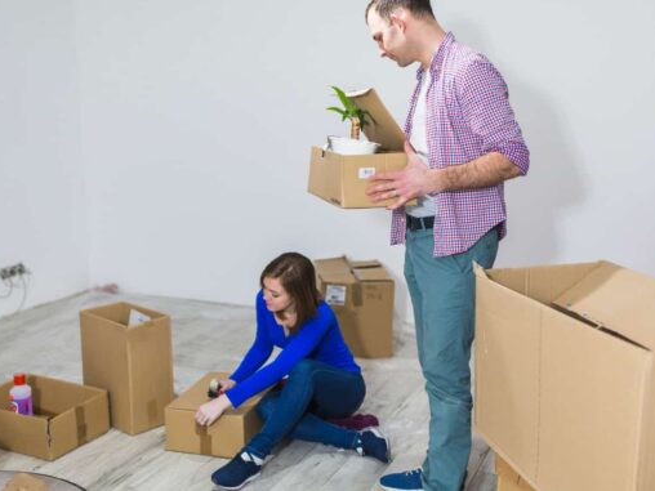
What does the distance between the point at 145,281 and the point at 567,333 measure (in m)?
3.38

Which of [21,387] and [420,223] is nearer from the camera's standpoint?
[420,223]

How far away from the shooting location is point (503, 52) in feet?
11.1

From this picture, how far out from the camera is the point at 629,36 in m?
3.18

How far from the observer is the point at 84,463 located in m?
2.39

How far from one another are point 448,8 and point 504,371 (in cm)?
219

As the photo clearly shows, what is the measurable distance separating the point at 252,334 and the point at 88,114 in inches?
65.6

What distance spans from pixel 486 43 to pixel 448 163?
172cm

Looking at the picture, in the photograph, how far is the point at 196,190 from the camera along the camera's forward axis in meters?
4.21

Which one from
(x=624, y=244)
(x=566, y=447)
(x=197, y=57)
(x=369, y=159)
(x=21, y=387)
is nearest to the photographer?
(x=566, y=447)

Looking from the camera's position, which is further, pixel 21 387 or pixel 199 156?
pixel 199 156

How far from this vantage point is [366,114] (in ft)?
6.96

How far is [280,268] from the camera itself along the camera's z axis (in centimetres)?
238

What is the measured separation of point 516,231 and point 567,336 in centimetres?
215

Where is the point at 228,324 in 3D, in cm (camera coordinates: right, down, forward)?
(-48, 38, 386)

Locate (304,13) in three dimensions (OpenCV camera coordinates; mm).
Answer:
(-106, -1087, 3771)

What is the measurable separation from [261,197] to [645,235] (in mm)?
1792

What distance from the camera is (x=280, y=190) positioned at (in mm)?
4001

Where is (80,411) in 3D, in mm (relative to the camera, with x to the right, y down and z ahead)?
(-770, 519, 2477)

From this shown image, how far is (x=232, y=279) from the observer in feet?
13.8

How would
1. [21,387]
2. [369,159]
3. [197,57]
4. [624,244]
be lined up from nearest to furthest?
[369,159], [21,387], [624,244], [197,57]

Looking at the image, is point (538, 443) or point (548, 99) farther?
point (548, 99)

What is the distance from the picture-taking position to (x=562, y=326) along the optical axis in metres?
1.41
